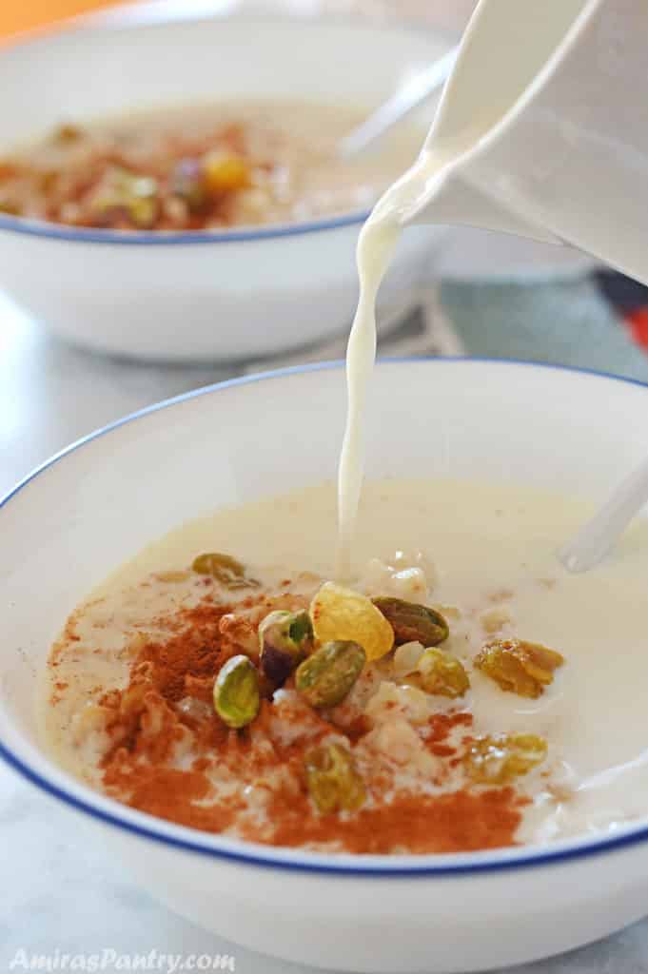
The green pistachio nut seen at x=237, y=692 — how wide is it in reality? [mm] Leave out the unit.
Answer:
9
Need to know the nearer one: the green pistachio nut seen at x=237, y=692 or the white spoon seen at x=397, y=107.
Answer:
green pistachio nut
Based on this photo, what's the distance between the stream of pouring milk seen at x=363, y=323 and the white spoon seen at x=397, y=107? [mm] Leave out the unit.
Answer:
303
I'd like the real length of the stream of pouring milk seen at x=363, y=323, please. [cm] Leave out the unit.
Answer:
9.7
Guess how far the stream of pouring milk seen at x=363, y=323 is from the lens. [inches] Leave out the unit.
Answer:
19.8
